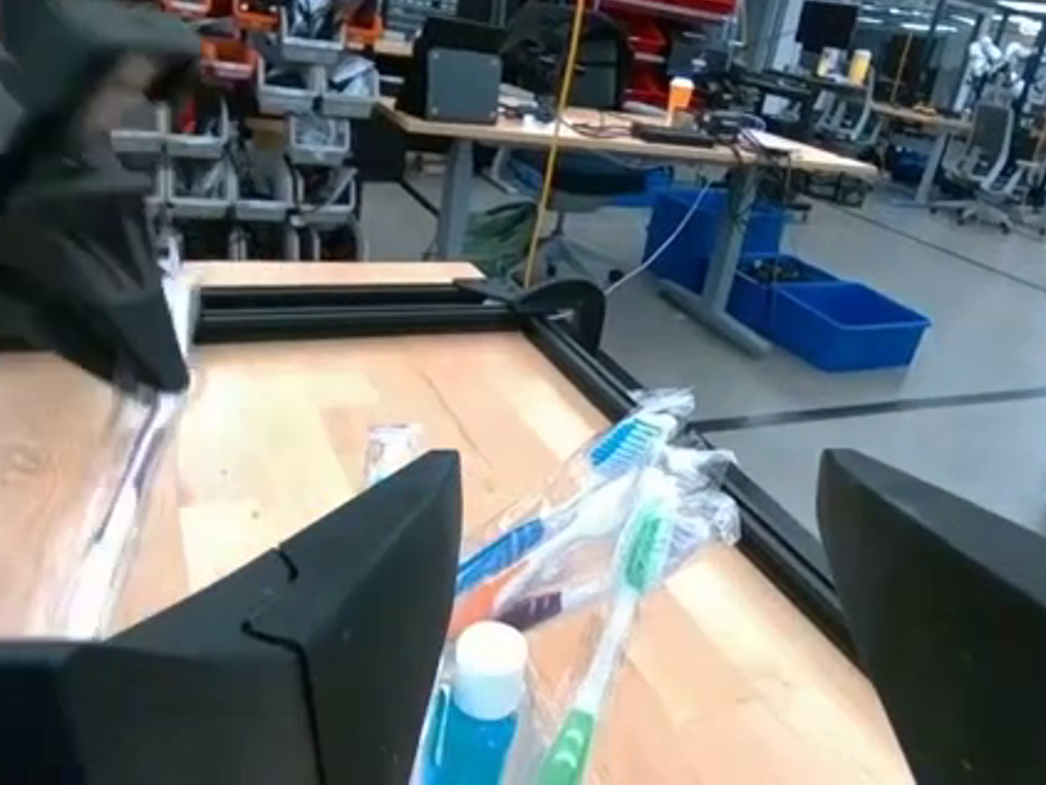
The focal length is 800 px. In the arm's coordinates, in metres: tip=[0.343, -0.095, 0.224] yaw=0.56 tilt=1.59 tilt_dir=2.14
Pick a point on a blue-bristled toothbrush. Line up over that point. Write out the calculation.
Blue-bristled toothbrush: pixel (643, 550)
Going straight down, the gripper lands: below the picture
Error right in the picture ≈ 0.019 m
Error up in the picture ≈ 0.079 m
Picture right, in the arm's axes = (cos(yaw), sin(yaw)) = (cos(0.56), sin(0.56)) = (0.847, 0.531)
Picture up, in the arm's axes = (-sin(yaw), cos(yaw)) = (-0.531, 0.847)
Move = error right × picture right + error up × picture up = 0.019 × (0.847, 0.531) + 0.079 × (-0.531, 0.847) = (-0.026, 0.077) m
New position = tip + move = (0.343, -0.095) + (-0.026, 0.077) = (0.317, -0.018) m
Distance to move = √((-0.026)² + 0.077²) = 0.081 m
Lined up before the move (within 0.02 m)? 0.081 ≥ 0.02, so no
